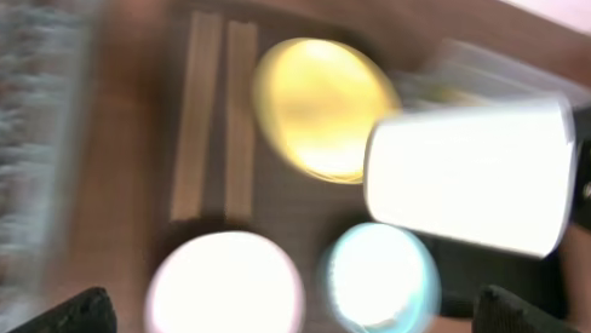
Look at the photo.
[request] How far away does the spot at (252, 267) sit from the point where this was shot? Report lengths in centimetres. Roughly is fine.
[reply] Roughly 36 cm.
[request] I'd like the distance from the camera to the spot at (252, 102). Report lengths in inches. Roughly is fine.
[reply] 17 in.
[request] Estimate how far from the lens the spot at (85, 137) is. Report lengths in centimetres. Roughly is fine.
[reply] Looks like 36 cm.
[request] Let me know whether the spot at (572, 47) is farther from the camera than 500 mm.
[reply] yes
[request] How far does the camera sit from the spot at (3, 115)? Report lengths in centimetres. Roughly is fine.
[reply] Depth: 32 cm.
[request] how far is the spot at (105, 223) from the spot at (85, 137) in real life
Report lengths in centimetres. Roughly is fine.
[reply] That's roughly 8 cm.
